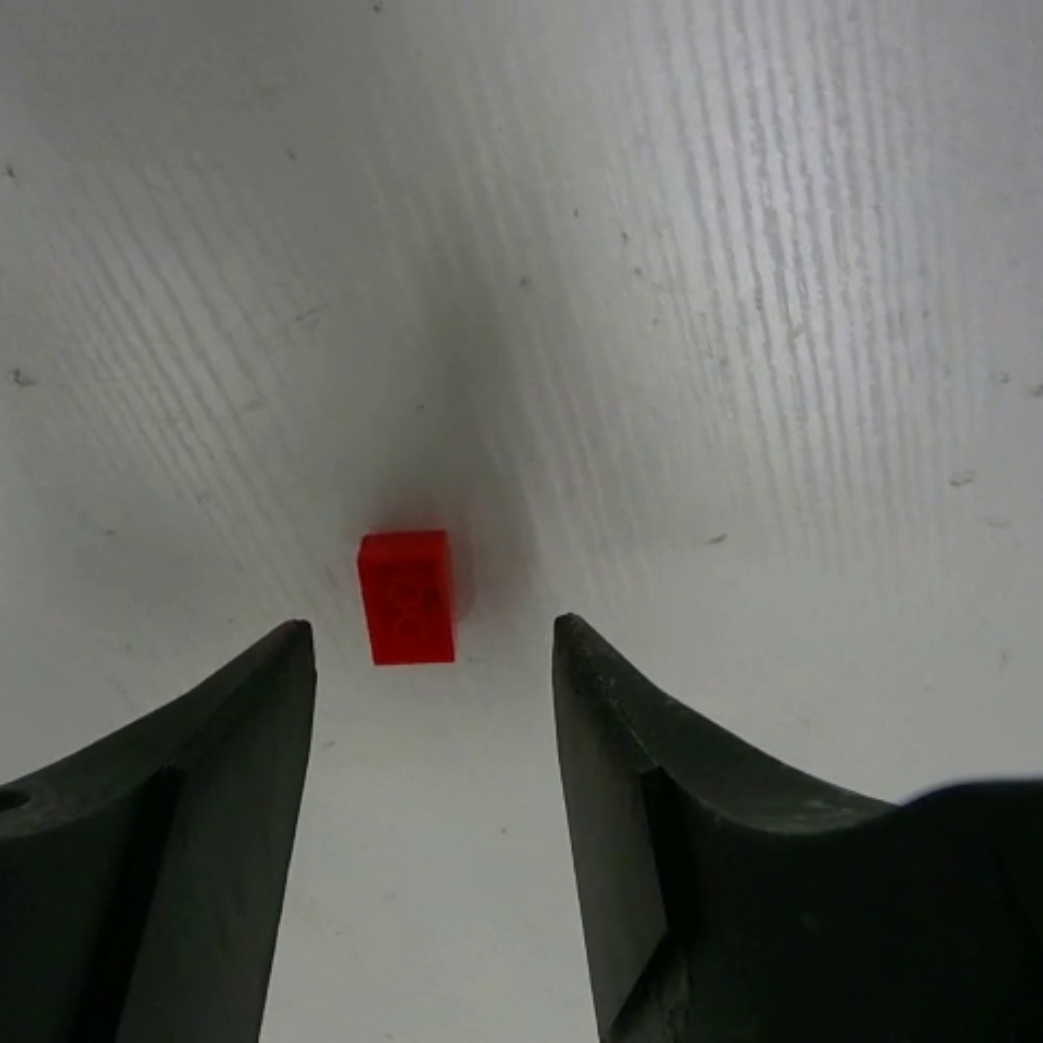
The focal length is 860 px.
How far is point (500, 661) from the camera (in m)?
0.176
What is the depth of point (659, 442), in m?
0.152
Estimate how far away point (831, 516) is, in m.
0.158
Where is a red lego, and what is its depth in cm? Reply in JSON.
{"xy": [403, 566], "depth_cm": 15.6}
